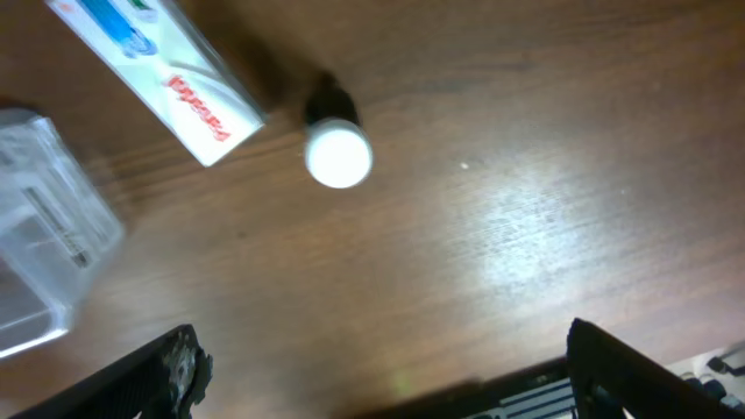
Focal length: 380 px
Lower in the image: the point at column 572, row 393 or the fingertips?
the point at column 572, row 393
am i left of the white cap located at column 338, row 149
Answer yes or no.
no
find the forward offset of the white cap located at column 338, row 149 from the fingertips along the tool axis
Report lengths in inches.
3.7 in
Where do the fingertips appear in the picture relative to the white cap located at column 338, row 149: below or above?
below
